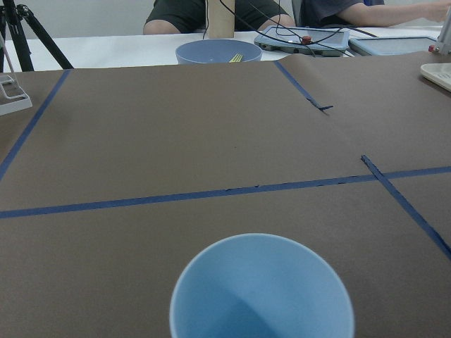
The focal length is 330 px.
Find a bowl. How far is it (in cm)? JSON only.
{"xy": [210, 51], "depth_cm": 81.2}
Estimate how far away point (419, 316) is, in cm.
22.4
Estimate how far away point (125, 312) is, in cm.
22.5
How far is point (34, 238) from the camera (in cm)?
27.9
